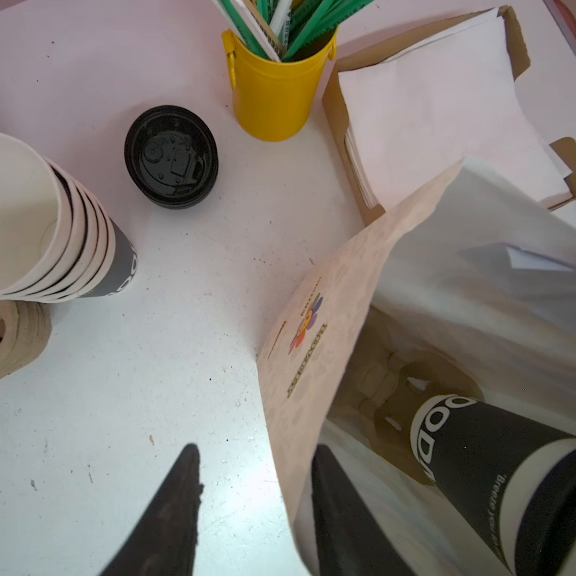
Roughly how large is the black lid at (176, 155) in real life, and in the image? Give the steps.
Physical size ≈ 9.1 cm
Endpoints: (126, 163), (216, 150)
Size in the image = √((216 − 126)² + (163 − 150)²) = 91 px
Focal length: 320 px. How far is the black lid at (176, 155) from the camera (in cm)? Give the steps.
Depth = focal length × physical size / size in the image = 320 × 9.1 / 91 = 32.0 cm
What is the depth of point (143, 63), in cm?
37.8
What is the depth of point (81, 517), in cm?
32.5
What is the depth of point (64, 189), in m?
0.19
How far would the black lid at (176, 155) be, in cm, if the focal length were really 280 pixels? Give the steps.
Depth = focal length × physical size / size in the image = 280 × 9.1 / 91 = 28.0 cm
